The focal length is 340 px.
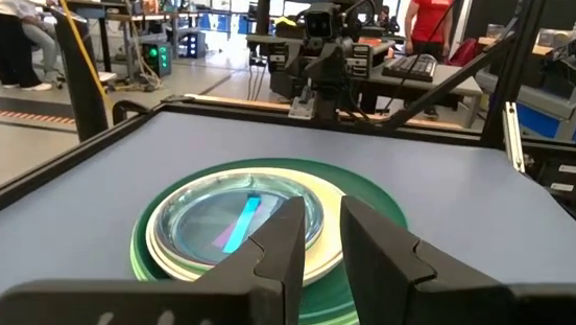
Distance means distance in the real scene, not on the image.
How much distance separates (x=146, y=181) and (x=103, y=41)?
15.208ft

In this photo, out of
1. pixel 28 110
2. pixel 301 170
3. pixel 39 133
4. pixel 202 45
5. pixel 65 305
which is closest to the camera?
pixel 65 305

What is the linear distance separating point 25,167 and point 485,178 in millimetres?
2722

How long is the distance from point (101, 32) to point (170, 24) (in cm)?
92.2

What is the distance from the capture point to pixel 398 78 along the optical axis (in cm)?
104.1

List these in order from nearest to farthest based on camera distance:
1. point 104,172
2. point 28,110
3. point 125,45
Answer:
point 104,172 < point 28,110 < point 125,45

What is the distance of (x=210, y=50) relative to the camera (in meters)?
5.084

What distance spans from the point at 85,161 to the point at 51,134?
2.849 m

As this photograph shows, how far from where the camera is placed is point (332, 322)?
23.8 centimetres

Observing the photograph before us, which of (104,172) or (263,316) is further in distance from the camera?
(104,172)

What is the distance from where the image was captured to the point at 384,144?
2.259 feet

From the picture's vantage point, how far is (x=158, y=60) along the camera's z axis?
4531mm

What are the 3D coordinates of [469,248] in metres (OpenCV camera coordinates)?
(0.212, 0.100, 0.392)

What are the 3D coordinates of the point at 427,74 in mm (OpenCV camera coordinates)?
(431, -272, 1035)

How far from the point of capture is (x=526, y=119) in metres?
2.027

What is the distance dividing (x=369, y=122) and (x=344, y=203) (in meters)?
0.667

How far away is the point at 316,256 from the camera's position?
281 millimetres

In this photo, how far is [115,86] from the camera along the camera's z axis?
4261 millimetres

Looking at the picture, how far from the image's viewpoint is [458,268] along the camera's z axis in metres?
0.061

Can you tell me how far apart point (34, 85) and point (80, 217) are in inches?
178.42

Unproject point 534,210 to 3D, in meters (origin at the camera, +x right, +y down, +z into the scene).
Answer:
(0.361, 0.070, 0.486)

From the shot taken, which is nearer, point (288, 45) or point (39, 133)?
point (288, 45)

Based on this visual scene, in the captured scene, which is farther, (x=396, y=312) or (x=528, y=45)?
(x=528, y=45)
